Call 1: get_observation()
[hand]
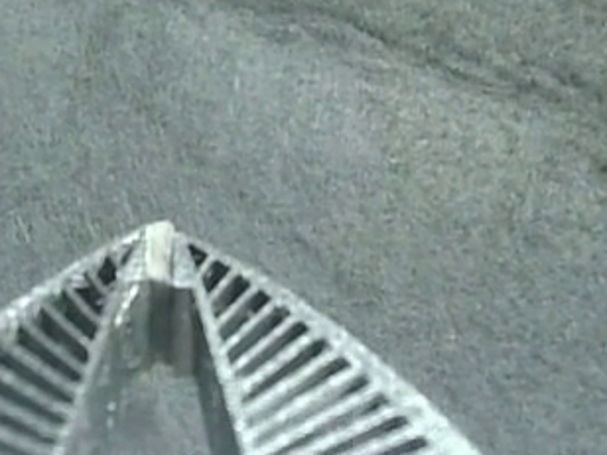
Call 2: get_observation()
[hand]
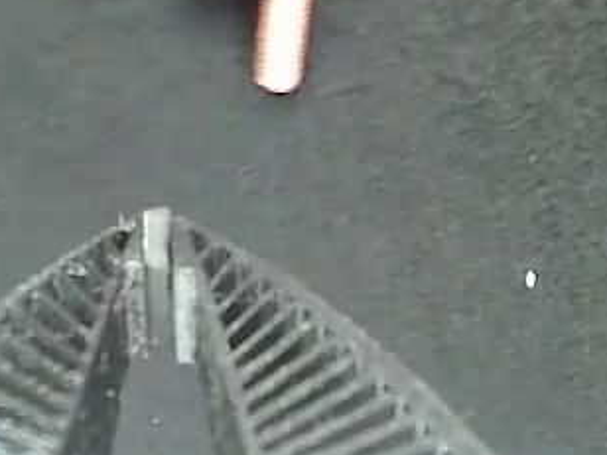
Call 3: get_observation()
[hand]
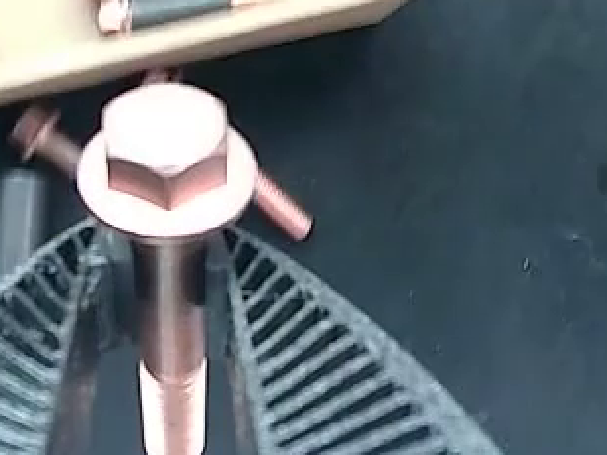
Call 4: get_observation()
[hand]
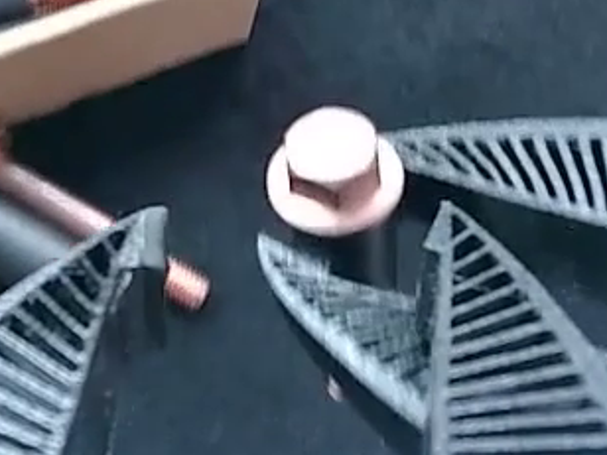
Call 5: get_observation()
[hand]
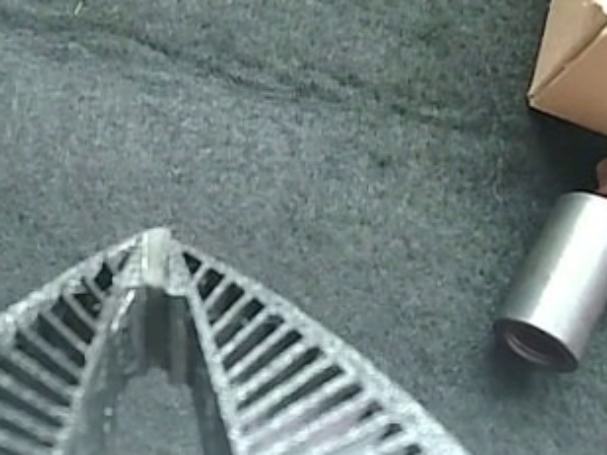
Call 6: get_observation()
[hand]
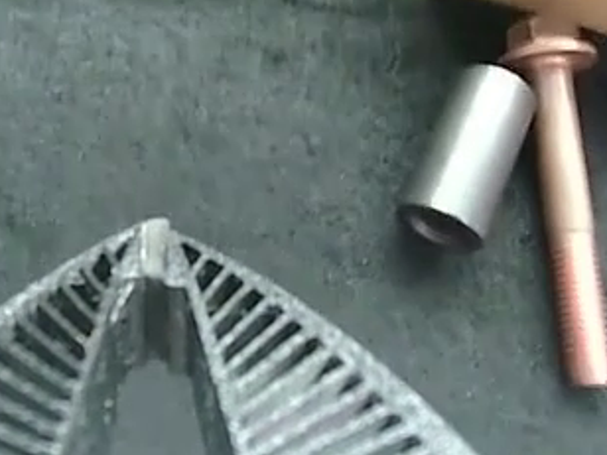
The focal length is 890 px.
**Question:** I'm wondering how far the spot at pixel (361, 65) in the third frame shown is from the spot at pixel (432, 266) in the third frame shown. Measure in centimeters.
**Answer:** I'd say 7.2 cm.

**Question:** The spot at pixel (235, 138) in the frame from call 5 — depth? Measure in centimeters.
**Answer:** The depth is 20.2 cm.

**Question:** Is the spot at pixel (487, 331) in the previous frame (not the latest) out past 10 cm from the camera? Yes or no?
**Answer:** yes

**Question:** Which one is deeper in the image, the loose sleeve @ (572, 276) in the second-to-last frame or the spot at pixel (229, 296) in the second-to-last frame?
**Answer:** Farther: the loose sleeve @ (572, 276) in the second-to-last frame

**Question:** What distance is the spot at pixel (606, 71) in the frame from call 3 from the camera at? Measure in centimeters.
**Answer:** It's about 32.6 cm away.

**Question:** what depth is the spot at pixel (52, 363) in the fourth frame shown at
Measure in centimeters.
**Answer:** Maybe 8.9 cm.

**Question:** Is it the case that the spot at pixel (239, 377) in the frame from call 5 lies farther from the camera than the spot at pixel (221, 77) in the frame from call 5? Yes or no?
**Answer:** no

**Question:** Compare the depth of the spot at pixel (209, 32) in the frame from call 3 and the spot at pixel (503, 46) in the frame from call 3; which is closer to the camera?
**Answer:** The spot at pixel (209, 32) in the frame from call 3 is closest.

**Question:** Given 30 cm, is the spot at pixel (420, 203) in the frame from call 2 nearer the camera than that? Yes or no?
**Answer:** yes

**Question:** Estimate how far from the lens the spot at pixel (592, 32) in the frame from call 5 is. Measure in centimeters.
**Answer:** Depth: 18.3 cm.

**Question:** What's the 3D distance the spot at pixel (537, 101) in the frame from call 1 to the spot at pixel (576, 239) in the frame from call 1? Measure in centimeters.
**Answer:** ~3.4 cm

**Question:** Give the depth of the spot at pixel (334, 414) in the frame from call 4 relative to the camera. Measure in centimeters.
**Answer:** Its depth is about 22.8 cm.

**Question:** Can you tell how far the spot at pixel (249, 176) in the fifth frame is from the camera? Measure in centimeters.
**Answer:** The depth is 19.9 cm.

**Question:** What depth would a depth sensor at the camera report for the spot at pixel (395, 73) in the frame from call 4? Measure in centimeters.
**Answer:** It's roughly 25.7 cm from the lens.

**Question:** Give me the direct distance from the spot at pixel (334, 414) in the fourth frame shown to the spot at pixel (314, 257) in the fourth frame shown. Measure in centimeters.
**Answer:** Around 11.3 cm.

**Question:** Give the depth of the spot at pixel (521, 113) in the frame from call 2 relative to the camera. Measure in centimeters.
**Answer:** That's 19.1 cm.

